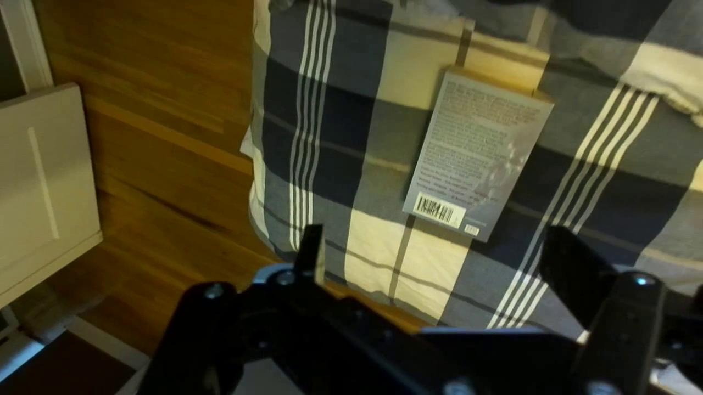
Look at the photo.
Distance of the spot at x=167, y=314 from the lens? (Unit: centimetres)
232.4 centimetres.
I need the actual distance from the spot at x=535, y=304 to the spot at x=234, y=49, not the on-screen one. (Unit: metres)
1.140 metres.
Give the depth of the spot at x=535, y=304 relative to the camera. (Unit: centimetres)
49.6 centimetres.
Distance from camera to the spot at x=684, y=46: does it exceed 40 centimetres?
No.
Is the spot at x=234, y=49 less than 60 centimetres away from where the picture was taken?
No.
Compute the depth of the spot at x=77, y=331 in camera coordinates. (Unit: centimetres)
288.0 centimetres.
